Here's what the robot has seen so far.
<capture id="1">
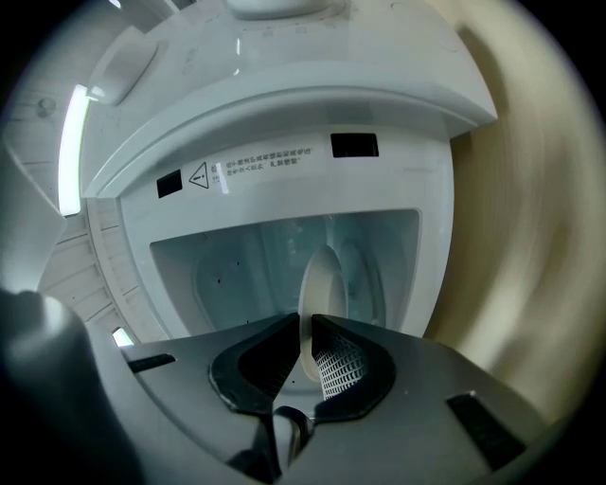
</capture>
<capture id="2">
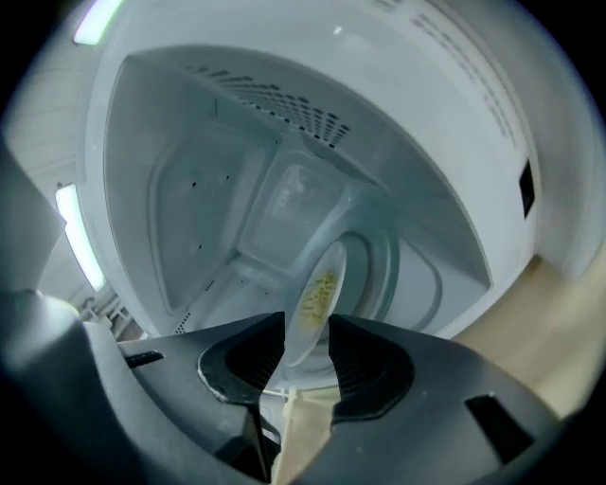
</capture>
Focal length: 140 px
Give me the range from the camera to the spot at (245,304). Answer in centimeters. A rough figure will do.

27 centimeters.

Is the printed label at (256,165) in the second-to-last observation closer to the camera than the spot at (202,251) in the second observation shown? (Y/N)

Y.

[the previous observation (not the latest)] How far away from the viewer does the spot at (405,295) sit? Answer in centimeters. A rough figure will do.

8 centimeters.

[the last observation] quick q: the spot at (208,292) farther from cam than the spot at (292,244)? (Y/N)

N.

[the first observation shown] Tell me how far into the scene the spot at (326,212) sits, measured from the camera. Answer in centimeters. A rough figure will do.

6 centimeters.

